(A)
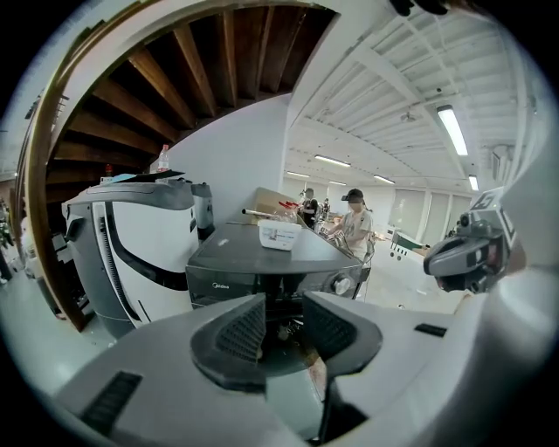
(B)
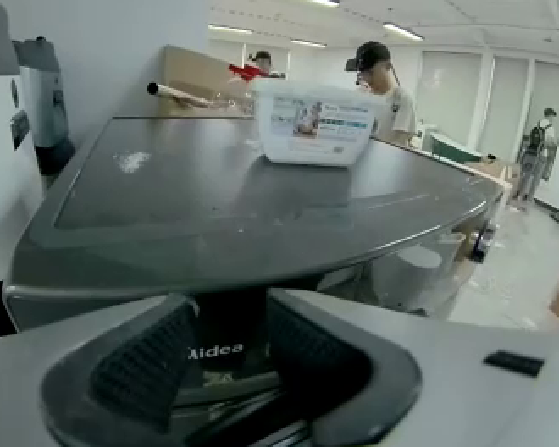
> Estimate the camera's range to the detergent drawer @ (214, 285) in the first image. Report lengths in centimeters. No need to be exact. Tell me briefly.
33 centimetres or so.
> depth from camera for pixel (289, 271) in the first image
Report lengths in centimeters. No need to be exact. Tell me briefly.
That's 36 centimetres.
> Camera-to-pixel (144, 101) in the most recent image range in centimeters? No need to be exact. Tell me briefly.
Maybe 117 centimetres.
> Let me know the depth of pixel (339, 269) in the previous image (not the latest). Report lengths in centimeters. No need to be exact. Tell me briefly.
That's 40 centimetres.
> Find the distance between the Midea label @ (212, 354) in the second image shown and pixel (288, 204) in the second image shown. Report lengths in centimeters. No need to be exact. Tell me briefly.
It comes to 13 centimetres.
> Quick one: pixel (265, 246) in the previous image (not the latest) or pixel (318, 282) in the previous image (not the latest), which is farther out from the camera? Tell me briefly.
Pixel (265, 246) in the previous image (not the latest) is further away.
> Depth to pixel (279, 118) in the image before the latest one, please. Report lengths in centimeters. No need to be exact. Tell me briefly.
I'd estimate 149 centimetres.
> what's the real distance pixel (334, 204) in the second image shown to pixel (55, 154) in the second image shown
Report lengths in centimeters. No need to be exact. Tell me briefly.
Somewhere around 105 centimetres.
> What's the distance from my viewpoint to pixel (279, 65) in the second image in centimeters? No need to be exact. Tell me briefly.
That's 444 centimetres.
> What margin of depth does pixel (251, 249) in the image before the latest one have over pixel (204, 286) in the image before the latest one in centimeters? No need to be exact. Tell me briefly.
It's 16 centimetres farther away.
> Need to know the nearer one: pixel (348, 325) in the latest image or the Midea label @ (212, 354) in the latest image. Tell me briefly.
Looks like pixel (348, 325) in the latest image.
